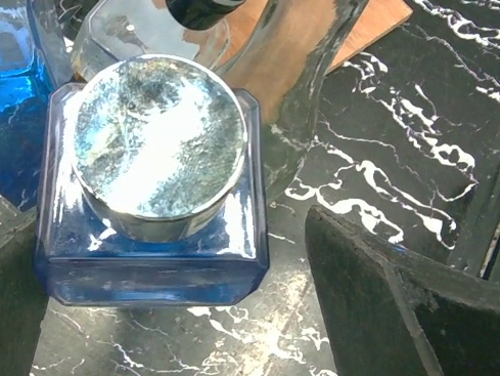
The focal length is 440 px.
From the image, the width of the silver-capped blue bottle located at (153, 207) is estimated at 5.5cm.
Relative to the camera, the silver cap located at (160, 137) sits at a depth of 8.0cm.
